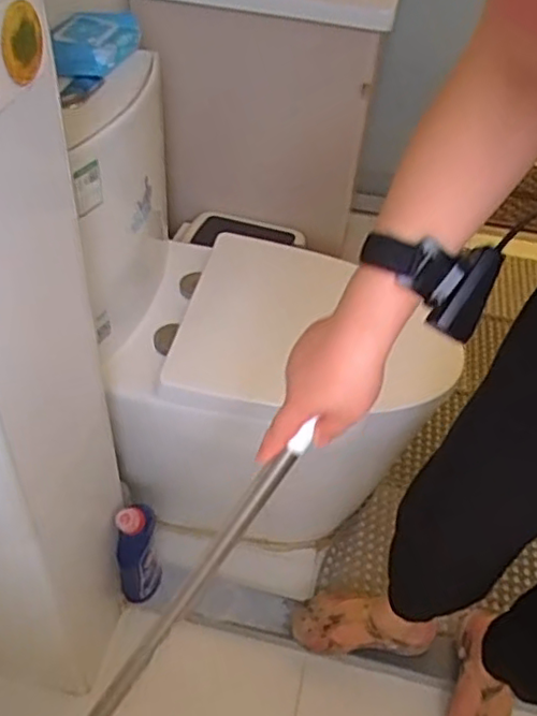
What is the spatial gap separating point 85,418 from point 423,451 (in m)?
0.739

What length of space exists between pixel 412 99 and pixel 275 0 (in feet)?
2.610

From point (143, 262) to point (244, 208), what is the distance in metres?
0.405

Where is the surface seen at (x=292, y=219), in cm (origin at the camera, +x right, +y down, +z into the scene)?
(5.7, -33.5, 156.9)

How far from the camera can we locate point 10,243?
1049mm

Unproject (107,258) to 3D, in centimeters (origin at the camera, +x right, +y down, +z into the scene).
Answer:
(-26.8, -16.9, 109.8)

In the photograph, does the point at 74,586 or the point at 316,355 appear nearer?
the point at 316,355

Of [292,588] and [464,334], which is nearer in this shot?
[464,334]

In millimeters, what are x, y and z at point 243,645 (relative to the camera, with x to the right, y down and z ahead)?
(-43, 483, 1171)

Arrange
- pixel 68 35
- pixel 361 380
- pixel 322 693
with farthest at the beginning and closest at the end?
pixel 322 693
pixel 68 35
pixel 361 380

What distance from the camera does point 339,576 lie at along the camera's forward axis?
4.242ft

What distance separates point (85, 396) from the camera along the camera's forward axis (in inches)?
42.15

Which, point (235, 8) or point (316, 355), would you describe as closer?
point (316, 355)

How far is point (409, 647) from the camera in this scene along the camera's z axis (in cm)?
113.6

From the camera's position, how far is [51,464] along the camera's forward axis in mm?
1063

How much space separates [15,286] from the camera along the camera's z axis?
3.407 feet

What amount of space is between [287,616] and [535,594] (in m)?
0.439

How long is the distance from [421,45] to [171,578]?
1.413 m

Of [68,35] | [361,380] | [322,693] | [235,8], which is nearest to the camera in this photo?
[361,380]

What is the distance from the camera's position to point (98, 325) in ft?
3.255

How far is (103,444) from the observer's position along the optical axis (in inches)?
43.69

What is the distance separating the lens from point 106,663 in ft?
3.727

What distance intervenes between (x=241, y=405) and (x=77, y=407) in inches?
10.51
